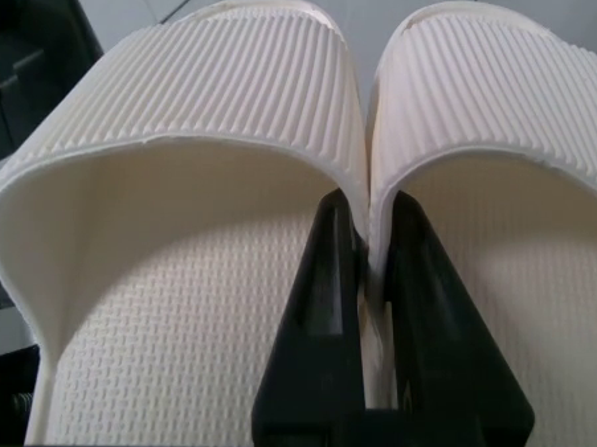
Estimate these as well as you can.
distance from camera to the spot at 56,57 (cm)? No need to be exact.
38 cm

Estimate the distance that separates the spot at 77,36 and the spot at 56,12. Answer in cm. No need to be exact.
3 cm

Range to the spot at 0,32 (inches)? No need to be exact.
16 in

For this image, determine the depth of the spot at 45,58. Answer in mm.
381 mm

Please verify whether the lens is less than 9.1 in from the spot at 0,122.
nope

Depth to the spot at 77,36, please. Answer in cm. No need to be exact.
38 cm

